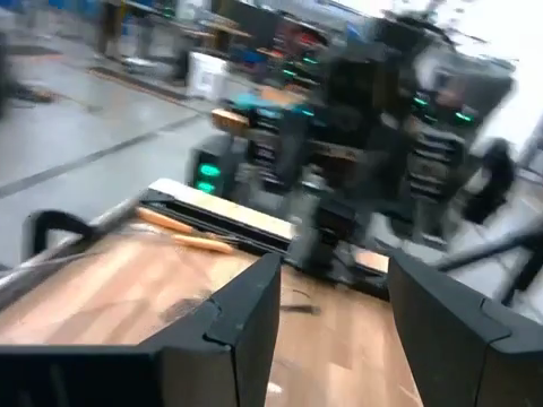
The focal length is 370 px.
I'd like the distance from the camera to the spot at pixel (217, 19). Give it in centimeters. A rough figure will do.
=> About 520 centimetres from the camera.
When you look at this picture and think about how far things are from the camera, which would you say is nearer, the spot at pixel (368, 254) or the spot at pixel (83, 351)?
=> The nearer one is the spot at pixel (83, 351).
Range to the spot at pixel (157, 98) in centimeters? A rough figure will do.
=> Roughly 525 centimetres from the viewpoint.
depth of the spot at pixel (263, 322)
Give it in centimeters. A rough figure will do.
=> Looks like 8 centimetres.
